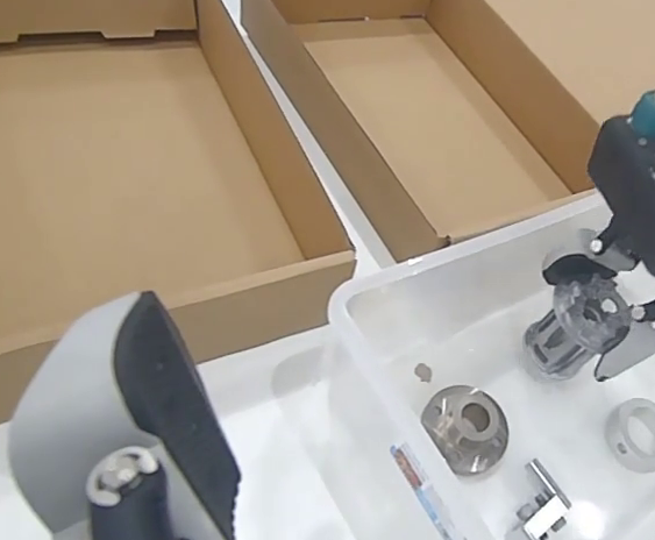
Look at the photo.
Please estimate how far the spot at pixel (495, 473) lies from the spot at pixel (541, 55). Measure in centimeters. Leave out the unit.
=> 36.4
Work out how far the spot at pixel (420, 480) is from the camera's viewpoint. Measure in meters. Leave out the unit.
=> 0.242
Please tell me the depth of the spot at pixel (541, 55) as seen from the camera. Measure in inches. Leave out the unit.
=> 18.9
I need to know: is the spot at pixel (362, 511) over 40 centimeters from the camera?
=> Nope.
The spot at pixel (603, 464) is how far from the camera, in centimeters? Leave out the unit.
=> 33.9
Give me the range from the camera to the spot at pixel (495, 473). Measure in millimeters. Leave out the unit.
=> 325
